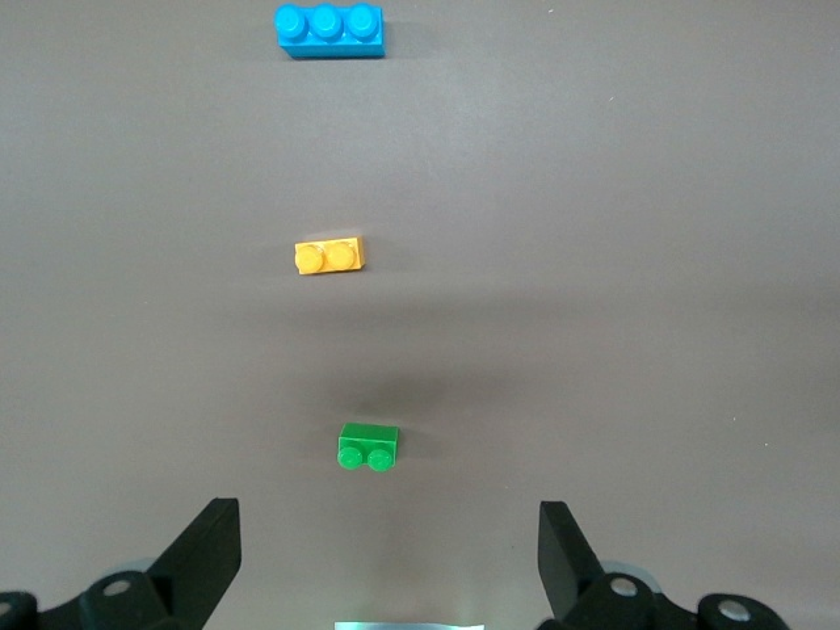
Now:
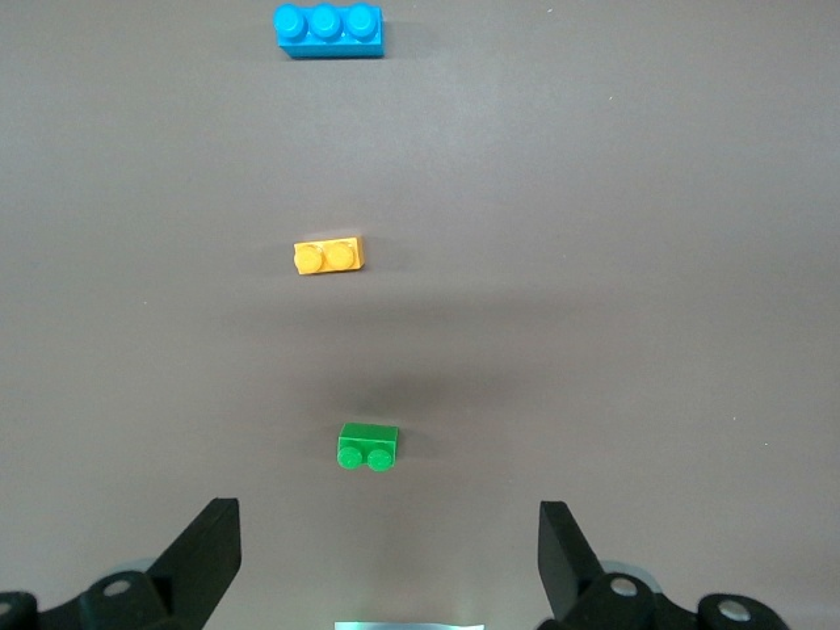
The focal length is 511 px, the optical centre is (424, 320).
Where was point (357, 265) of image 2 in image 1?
[358, 265]
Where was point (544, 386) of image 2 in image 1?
[544, 386]
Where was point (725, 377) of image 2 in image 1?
[725, 377]
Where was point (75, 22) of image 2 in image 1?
[76, 22]
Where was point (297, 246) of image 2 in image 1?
[298, 246]
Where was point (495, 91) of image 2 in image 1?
[496, 91]
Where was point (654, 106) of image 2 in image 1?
[655, 107]
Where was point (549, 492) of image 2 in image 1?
[549, 492]
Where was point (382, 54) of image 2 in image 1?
[383, 54]
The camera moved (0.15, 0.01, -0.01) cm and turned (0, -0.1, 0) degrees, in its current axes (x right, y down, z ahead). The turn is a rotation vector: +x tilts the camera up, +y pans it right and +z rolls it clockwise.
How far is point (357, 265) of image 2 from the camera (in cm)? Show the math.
In image 1: (358, 265)
Lens distortion: small
Corrected for the turn = (358, 265) rotated by (0, 0.1, 0) degrees = (359, 265)
Parallax in x = 359 - 357 = 2 px, too small to triangulate
Depth by eye ≈ 51.6 cm
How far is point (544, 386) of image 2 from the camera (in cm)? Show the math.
In image 1: (544, 386)
Lens distortion: small
Corrected for the turn = (544, 386) rotated by (0, 0.1, 0) degrees = (545, 386)
Parallax in x = 545 - 544 = 1 px, too small to triangulate
Depth by eye ≈ 57.8 cm
